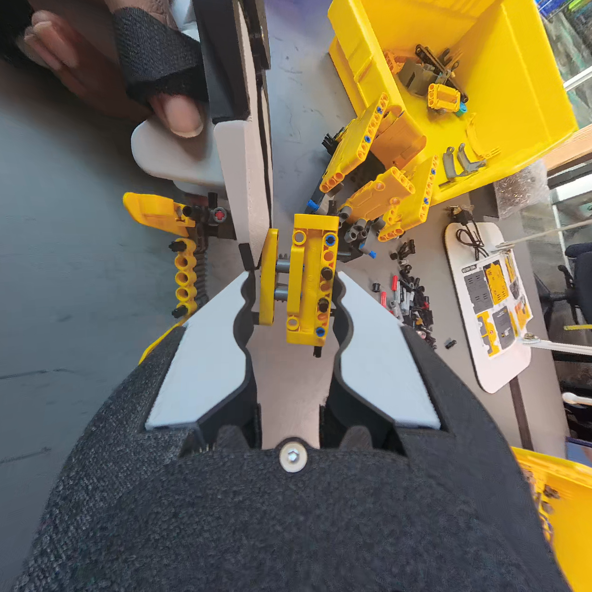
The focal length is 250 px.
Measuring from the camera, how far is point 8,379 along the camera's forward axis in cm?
11.8

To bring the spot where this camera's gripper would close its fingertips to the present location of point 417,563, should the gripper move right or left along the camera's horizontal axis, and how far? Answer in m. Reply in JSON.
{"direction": "right", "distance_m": 0.019}

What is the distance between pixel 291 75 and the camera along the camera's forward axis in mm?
235

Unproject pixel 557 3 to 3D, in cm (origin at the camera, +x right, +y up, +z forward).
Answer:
(313.3, 350.6, 297.8)

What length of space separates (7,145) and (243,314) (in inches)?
6.23

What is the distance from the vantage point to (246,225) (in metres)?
0.117

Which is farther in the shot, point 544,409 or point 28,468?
point 544,409

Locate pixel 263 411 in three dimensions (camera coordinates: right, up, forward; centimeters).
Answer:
(-2.3, -8.1, 17.5)

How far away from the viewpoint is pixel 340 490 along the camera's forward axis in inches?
1.83

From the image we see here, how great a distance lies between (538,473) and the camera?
13.34 inches

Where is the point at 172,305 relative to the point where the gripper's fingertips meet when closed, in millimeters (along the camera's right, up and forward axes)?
(-78, -21, 4)

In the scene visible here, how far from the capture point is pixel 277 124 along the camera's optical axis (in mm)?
218

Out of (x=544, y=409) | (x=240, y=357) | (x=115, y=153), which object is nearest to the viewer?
(x=240, y=357)

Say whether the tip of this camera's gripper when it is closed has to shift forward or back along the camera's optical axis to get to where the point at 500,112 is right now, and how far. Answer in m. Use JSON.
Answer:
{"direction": "forward", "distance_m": 0.217}

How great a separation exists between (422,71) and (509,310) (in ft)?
1.099

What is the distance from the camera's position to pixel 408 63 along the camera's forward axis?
12.00 inches

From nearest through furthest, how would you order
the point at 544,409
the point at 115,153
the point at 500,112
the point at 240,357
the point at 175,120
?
the point at 240,357 < the point at 175,120 < the point at 115,153 < the point at 500,112 < the point at 544,409

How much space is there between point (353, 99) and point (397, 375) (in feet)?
0.983

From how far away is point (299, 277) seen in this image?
0.447 ft

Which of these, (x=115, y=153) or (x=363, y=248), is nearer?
(x=115, y=153)

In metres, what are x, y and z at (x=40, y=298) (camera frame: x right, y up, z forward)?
(-0.131, -0.002, 0.127)

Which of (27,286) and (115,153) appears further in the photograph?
(115,153)

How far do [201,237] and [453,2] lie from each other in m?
0.428

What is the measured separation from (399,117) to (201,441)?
239 mm

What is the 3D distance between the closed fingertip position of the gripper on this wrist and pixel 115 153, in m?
0.134

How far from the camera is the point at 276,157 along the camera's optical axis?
213 mm
